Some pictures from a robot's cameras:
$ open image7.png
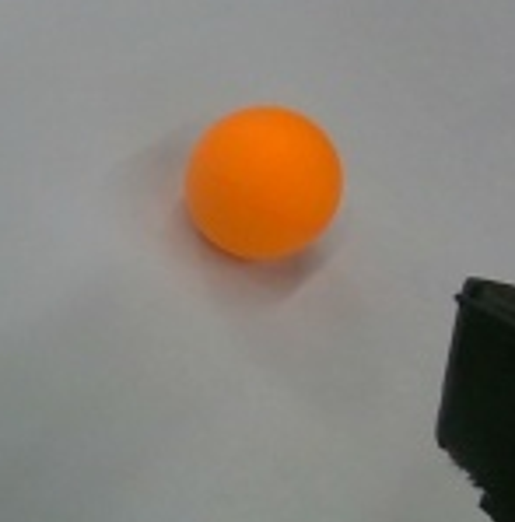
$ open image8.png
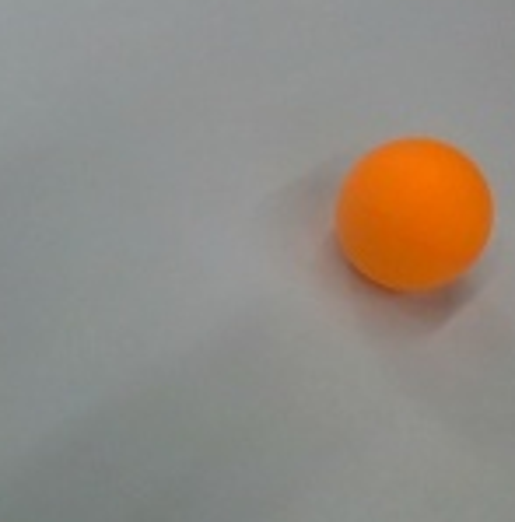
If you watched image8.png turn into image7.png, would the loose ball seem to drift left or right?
left

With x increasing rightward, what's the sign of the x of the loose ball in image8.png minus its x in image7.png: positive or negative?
positive

